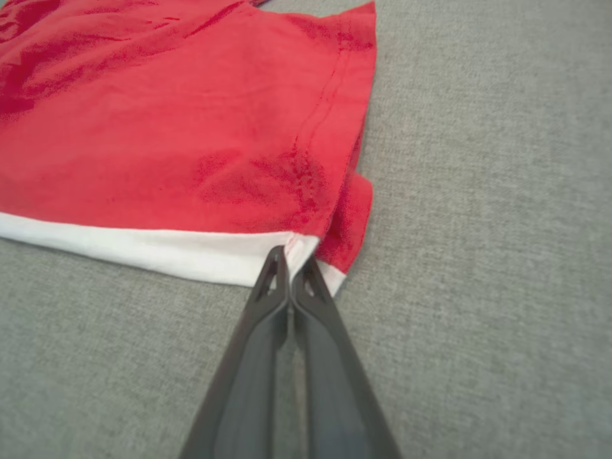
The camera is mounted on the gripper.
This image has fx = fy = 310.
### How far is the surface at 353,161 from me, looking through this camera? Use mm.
114

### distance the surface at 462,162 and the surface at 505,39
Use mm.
84

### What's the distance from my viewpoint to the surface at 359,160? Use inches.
4.6

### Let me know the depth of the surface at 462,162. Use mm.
113

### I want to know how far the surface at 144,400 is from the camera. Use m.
0.089

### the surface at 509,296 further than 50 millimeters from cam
Yes.

